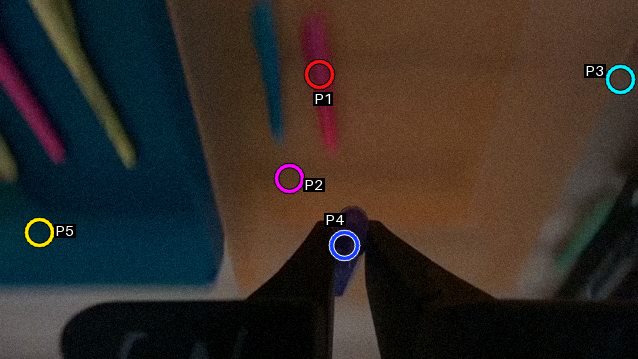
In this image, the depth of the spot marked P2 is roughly 248 millimeters.
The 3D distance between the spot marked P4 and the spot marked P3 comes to 223 millimeters.
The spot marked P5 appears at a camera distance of 255 millimeters.
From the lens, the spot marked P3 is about 201 millimeters away.
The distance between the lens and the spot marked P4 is 101 millimeters.
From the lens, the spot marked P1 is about 194 millimeters away.
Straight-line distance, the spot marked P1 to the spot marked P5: 255 millimeters.
